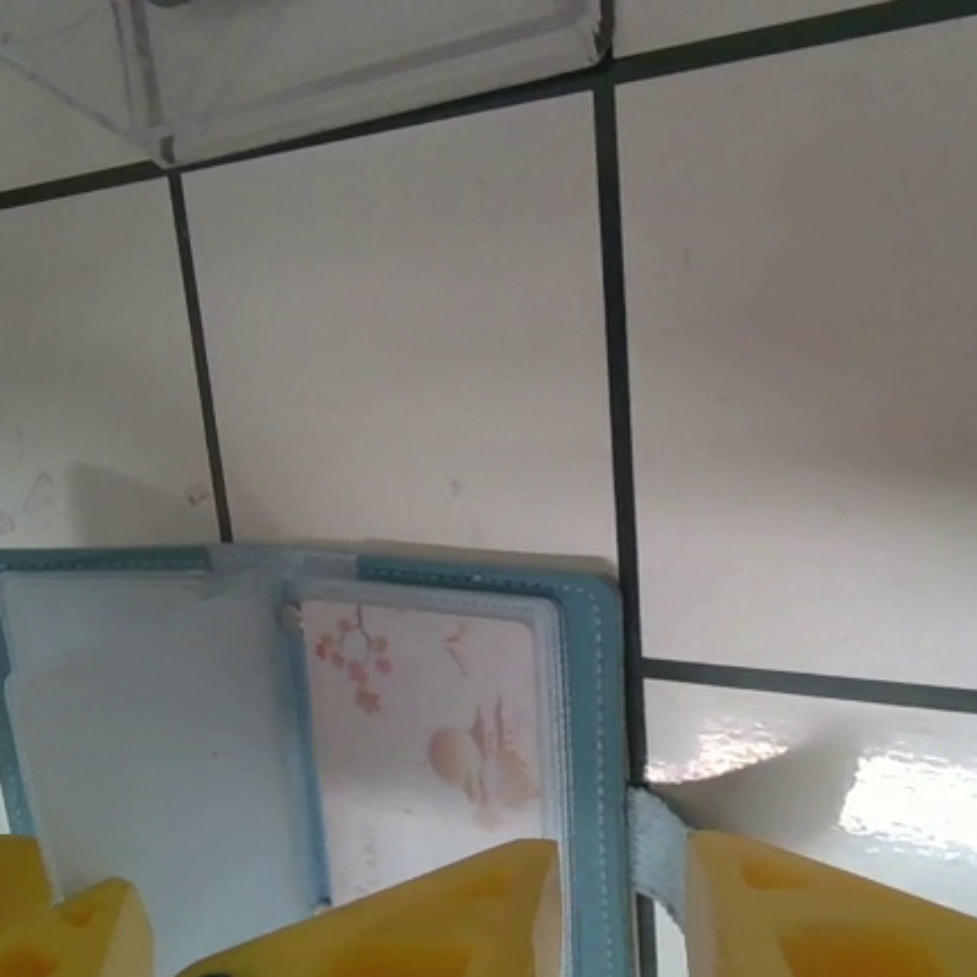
Question: Please say whether the card holder seen at (268, 735) lies to the right of the robot's hand. Write 1 for yes and 0 for no.
Answer: 0

Question: Looking at this frame, how far are the fingertips from the pale pink card? Reply in plain English.
Answer: Distance is 9.0 centimeters.

Question: how far ahead along the gripper direction is the card holder seen at (268, 735)
Reply in plain English.
Answer: 8.2 centimeters along the approach axis.

